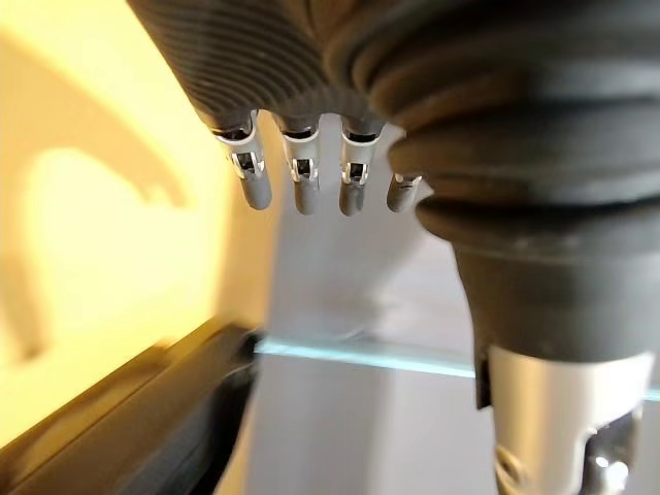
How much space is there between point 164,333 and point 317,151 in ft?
0.463

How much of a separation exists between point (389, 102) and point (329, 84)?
0.079ft

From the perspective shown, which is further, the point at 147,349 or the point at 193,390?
the point at 147,349

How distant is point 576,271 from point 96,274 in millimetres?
160

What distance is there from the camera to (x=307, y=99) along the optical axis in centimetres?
8.8

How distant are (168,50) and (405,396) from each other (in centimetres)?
78.0

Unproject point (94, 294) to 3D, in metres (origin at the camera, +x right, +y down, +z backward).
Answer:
(-0.102, 0.016, -0.130)

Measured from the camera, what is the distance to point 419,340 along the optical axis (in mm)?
734

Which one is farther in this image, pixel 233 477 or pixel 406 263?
pixel 406 263

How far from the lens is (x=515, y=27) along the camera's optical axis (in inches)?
1.71

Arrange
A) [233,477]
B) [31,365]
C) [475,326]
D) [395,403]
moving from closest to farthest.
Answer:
[475,326] < [31,365] < [233,477] < [395,403]

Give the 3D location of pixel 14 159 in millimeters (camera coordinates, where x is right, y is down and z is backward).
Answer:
(-98, -29, -93)

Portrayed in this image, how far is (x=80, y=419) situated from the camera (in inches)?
4.61

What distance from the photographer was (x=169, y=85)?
15.9 centimetres

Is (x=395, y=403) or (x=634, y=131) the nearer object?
(x=634, y=131)

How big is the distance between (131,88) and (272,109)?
8.6 centimetres

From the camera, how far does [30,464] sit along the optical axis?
0.314 ft

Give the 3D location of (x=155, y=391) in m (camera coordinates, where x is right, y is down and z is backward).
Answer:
(-0.076, 0.056, -0.128)

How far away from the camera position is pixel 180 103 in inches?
6.69

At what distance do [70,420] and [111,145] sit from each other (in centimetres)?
10.8

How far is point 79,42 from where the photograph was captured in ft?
0.354

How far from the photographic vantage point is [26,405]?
0.106 m

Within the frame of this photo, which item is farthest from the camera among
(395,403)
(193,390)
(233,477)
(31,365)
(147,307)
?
(395,403)
